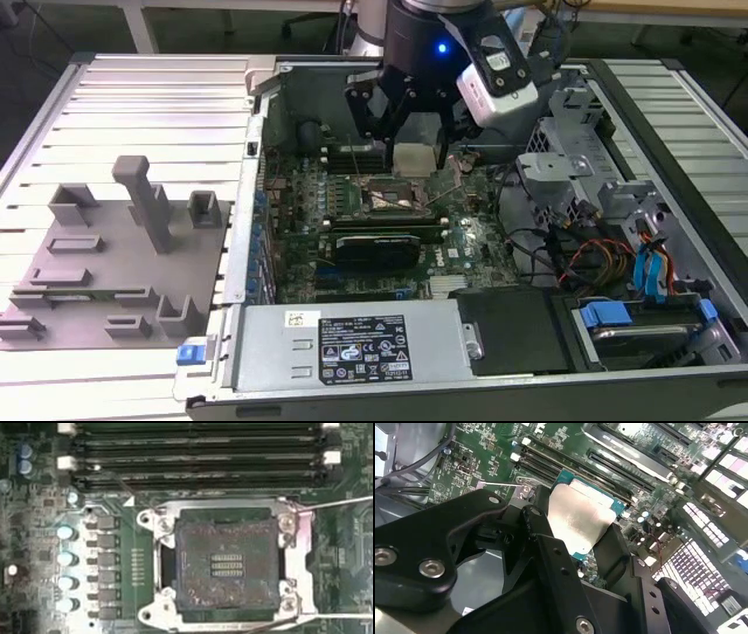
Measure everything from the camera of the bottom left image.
How wide is the open socket at pixel 224,568, for grasping purposes? -> Close to 8.7 cm.
